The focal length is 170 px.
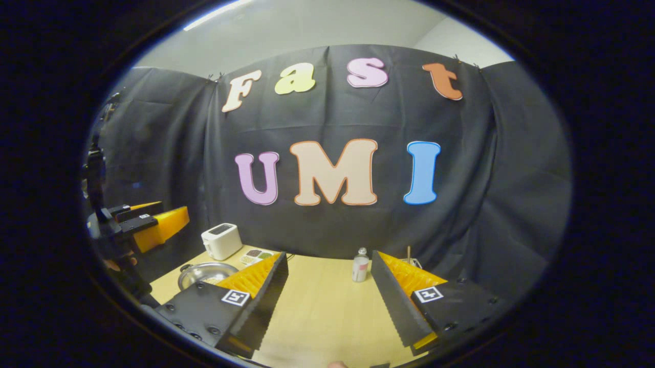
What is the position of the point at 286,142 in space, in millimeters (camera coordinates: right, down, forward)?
(-175, -221, 656)

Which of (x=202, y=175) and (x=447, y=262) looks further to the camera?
(x=202, y=175)

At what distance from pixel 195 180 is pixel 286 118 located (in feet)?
2.572

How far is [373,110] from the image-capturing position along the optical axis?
0.569 metres

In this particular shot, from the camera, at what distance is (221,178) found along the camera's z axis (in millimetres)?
795

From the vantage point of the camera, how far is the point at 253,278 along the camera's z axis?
0.301ft

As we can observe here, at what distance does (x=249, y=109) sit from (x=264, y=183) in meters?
0.437

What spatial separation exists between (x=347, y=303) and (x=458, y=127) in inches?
36.90

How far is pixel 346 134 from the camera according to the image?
0.611 meters

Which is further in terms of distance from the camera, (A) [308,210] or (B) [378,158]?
(A) [308,210]

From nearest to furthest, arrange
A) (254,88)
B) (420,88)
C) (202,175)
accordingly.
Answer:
(420,88), (254,88), (202,175)

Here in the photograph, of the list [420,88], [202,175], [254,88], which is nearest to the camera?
[420,88]

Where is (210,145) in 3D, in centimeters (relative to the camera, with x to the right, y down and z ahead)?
(-72.6, -29.6, 78.8)

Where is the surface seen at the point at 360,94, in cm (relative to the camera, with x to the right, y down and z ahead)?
(13.2, -43.3, 56.1)

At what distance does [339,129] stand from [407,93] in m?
0.352

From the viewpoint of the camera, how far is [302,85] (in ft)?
1.930

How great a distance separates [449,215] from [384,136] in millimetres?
500

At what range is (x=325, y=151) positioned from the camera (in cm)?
64.1

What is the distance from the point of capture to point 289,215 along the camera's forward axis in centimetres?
75.2

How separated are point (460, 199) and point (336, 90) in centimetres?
77.4

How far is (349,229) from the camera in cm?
71.4

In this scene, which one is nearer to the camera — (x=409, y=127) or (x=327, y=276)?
(x=409, y=127)

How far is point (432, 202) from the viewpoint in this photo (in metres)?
0.616
